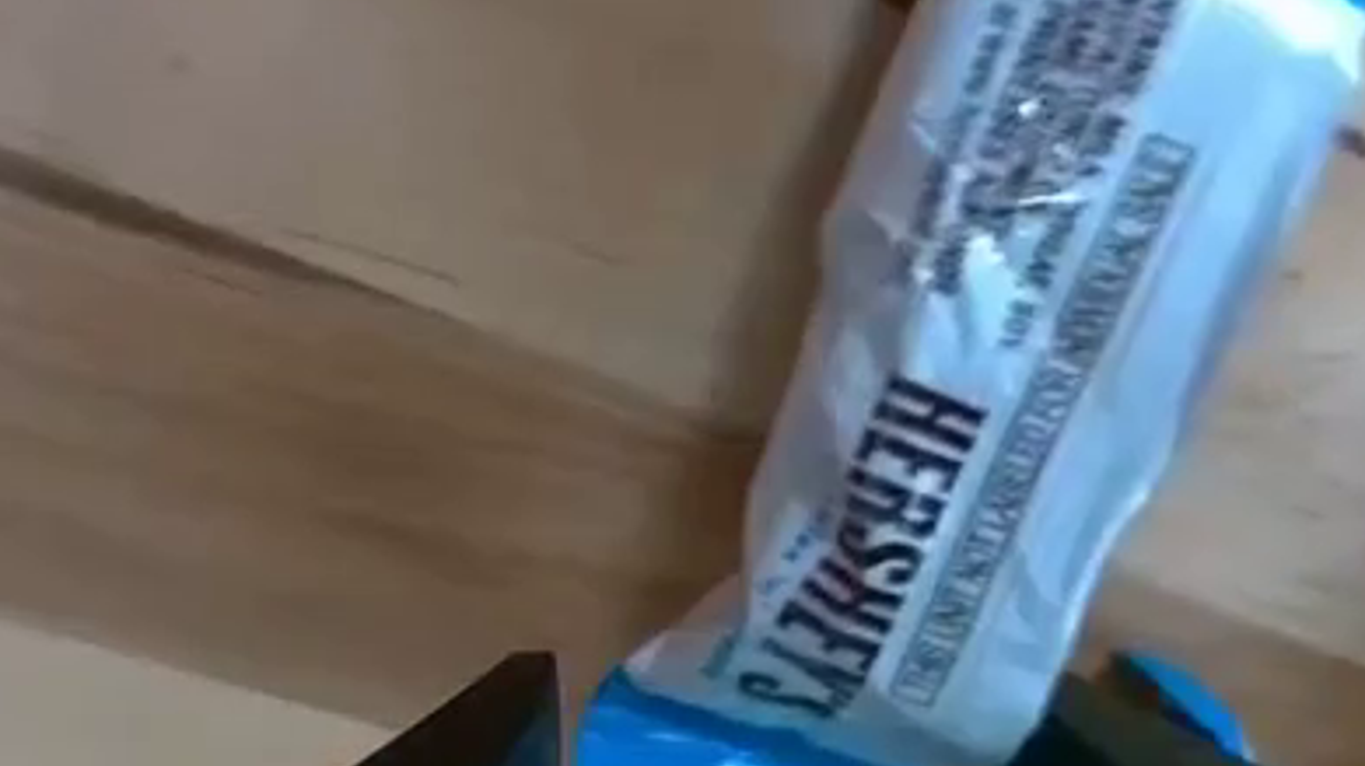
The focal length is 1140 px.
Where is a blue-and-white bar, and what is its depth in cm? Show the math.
Pixel: (1023, 330)
Opposite edges: (822, 251), (1188, 420)
Span in the image = √((1188 − 822)² + (420 − 251)²) = 403 px
Real span ≈ 2.9 cm
Depth = focal length × real span ÷ span in the image = 1140 × 2.9 ÷ 403 = 8.2 cm
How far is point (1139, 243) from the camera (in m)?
0.076
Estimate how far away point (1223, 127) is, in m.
0.074
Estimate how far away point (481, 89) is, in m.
0.086
